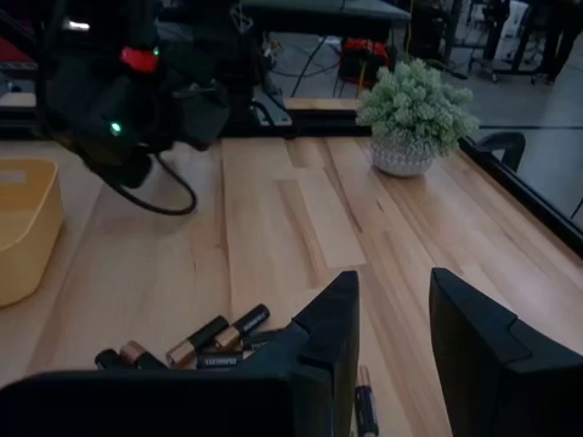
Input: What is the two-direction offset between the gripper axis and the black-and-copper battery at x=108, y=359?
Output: Left: 6.9in / down: 5.1in
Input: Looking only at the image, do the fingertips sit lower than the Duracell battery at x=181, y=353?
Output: No
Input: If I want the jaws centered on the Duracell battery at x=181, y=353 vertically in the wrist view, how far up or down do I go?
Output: Down: 5.3in
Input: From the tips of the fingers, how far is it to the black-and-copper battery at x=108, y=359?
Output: 9.9in
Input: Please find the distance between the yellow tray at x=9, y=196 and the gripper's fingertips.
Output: 17.4in
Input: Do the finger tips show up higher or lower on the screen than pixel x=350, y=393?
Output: Higher
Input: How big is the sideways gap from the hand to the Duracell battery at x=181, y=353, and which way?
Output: Left: 5.2in
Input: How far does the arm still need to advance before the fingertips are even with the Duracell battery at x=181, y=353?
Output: 5.3in
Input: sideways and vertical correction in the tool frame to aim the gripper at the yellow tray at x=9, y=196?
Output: Left: 13.6in / down: 2.2in
